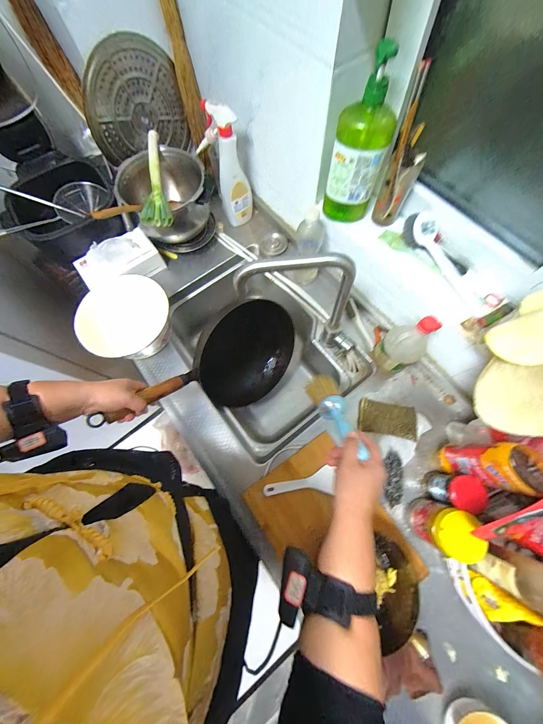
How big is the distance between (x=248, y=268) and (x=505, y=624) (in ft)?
2.571

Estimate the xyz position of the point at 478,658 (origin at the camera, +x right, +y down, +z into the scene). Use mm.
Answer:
(412, 589, 509)

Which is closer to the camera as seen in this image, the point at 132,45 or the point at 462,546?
the point at 462,546

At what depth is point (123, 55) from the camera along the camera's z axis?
580mm

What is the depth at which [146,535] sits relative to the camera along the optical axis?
266 millimetres

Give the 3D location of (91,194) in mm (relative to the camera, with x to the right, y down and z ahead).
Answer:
(-525, -489, 745)

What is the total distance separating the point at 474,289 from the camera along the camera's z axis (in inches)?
21.15

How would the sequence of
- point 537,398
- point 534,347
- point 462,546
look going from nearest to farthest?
1. point 534,347
2. point 537,398
3. point 462,546

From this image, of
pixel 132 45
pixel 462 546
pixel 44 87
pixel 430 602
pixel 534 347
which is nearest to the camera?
pixel 534 347

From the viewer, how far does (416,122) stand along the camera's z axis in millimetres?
474

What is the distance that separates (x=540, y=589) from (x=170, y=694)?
1.758 feet

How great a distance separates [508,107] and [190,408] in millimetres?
914

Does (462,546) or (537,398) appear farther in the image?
(462,546)

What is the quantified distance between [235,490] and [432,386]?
55.2 cm

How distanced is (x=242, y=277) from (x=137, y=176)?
20.90 inches

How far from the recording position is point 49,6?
538 millimetres

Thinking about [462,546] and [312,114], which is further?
[312,114]

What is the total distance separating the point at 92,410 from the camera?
415 mm

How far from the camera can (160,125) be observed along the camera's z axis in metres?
0.753

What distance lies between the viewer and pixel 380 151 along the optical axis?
47.5 cm

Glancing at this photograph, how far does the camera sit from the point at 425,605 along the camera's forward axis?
1.725ft

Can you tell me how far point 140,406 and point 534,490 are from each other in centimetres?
64.5

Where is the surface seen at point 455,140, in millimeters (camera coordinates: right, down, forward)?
(368, -443, 513)
